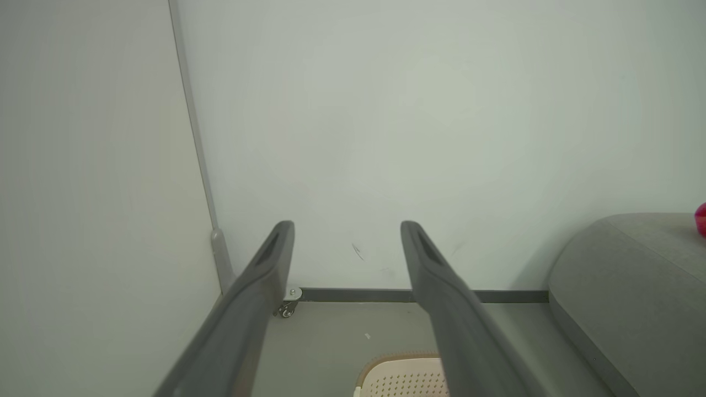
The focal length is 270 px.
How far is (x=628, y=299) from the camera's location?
1.585 feet

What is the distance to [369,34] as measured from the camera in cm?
49.8

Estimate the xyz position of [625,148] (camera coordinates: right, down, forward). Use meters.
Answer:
(0.616, -0.098, 0.587)

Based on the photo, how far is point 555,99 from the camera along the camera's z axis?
1.793 ft

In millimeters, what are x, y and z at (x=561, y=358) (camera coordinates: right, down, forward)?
(506, 407, 635)

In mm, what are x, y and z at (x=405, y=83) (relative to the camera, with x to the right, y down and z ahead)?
(103, -214, 535)

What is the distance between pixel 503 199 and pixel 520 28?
0.361 m

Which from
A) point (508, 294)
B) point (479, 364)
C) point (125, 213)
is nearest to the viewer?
point (479, 364)

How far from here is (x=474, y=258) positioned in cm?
71.9

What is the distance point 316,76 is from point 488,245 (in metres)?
0.585

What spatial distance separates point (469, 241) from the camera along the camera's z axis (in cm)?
69.5

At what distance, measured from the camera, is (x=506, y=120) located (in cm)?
56.5

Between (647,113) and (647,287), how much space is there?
37.2 cm

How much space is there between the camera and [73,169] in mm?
298

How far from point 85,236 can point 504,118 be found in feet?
2.362

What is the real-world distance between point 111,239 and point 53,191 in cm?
10.0

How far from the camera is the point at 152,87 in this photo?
42.1 cm

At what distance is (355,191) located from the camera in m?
0.630

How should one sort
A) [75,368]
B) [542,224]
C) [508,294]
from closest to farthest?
[75,368] < [542,224] < [508,294]

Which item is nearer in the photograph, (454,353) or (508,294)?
(454,353)

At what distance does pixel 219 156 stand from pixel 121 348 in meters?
0.374

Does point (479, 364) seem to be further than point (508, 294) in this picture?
No

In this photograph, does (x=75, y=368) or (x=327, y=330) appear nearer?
(x=75, y=368)
